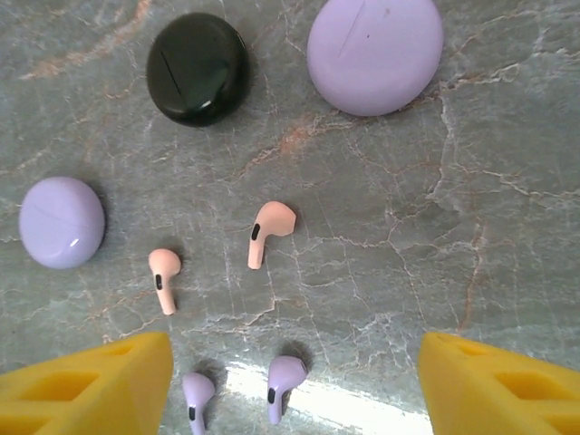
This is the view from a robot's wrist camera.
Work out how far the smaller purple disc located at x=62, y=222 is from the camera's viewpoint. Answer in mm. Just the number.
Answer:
178
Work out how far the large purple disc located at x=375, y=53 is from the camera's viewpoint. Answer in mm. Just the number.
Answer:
124
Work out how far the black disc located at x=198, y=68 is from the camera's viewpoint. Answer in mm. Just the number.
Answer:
150
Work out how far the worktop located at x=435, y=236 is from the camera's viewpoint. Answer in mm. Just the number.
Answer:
137
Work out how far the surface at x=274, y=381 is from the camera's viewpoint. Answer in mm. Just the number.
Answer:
147
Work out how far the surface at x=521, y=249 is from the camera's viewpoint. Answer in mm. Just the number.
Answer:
127
